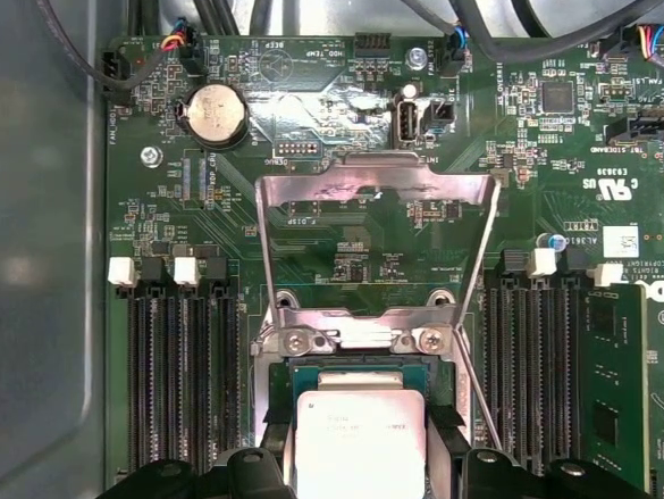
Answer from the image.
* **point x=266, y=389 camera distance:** 15.8 cm
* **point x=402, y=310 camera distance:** 15.9 cm
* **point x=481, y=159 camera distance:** 16.3 cm
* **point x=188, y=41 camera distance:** 14.7 cm
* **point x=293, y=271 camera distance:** 16.0 cm
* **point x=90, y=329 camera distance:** 15.3 cm
